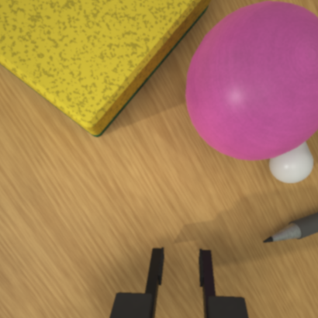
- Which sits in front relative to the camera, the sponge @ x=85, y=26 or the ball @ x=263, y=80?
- The ball.
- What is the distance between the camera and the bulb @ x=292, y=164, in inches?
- About 4.6in.
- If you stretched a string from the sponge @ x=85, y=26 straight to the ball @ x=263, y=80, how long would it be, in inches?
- About 2.9in.
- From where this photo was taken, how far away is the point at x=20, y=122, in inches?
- About 4.8in.
